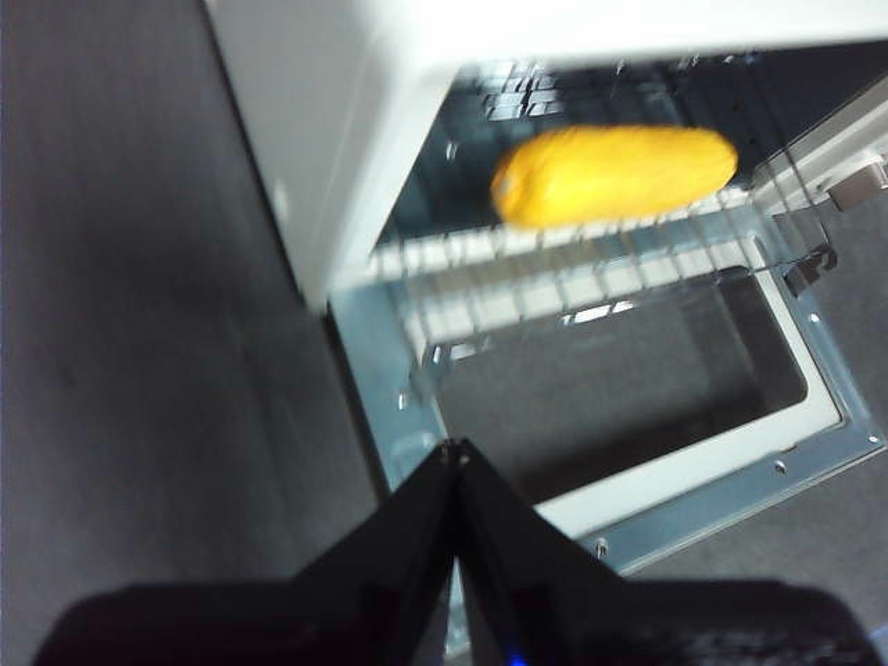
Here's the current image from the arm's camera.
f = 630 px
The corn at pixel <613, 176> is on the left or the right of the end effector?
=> From what I can see, right.
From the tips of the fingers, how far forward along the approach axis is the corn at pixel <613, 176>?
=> Roughly 0.168 metres ahead of the tips.
